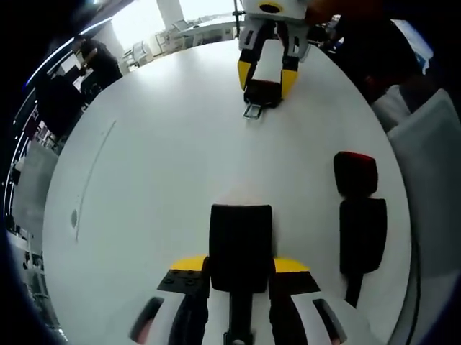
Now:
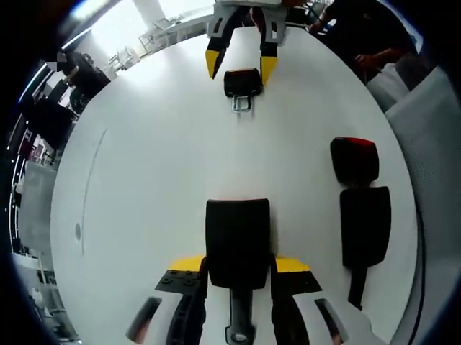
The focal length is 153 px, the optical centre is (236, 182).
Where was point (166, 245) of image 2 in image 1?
[167, 241]
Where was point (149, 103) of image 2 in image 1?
[162, 102]
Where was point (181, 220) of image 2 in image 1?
[185, 217]
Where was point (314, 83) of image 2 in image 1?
[322, 100]
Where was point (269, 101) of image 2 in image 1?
[282, 113]
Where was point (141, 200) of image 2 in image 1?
[146, 194]
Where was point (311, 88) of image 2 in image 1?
[319, 104]
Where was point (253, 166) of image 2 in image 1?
[260, 172]
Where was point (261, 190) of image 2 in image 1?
[264, 195]
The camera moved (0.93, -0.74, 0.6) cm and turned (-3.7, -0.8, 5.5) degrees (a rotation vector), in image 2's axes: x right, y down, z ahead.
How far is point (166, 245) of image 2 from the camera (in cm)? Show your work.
Match in image 1: (167, 241)
Lens distortion: too large to triangulate
Estimated depth ≈ 14.0 cm
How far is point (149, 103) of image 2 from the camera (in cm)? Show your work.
Match in image 1: (162, 102)
Lens distortion: too large to triangulate
Estimated depth ≈ 21.4 cm
